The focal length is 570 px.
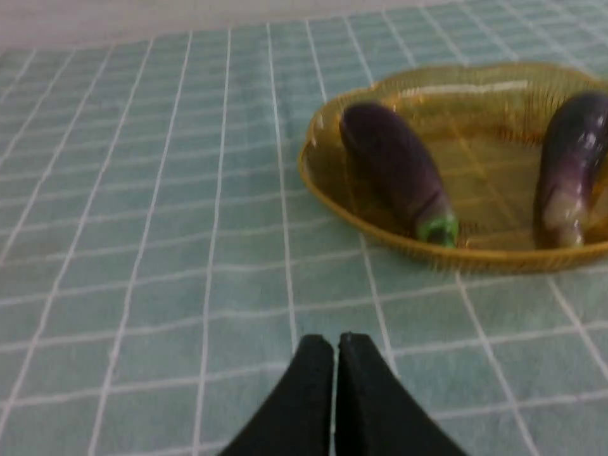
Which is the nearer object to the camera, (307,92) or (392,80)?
(392,80)

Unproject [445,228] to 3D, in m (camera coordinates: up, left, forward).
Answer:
(-0.001, -0.078, 0.314)

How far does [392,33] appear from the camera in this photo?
0.644 metres

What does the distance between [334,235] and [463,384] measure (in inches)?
5.28

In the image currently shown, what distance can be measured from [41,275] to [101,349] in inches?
3.49

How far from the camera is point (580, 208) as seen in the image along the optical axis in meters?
0.314

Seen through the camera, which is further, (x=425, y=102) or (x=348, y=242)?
(x=425, y=102)

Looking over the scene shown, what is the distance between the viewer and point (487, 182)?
0.393 meters

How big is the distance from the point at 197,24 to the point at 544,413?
2.043 ft

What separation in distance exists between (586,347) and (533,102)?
235mm

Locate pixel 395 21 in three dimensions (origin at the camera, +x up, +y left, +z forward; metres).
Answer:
(0.244, -0.108, 0.675)

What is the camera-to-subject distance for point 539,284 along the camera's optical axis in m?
0.310

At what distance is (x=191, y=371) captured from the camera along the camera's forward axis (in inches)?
11.39

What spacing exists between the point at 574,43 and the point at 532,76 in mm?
173

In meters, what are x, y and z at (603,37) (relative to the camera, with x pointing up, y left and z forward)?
(0.193, -0.304, 0.576)

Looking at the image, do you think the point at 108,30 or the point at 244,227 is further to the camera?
the point at 108,30

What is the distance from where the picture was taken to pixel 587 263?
0.318 m

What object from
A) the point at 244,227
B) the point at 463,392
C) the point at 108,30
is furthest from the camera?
the point at 108,30

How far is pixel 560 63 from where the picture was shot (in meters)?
0.539

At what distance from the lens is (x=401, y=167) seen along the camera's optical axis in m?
0.357

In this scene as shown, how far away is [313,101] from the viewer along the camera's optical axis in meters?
0.529

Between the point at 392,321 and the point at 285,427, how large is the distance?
227mm

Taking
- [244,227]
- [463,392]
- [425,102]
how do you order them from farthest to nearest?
[425,102] > [244,227] > [463,392]
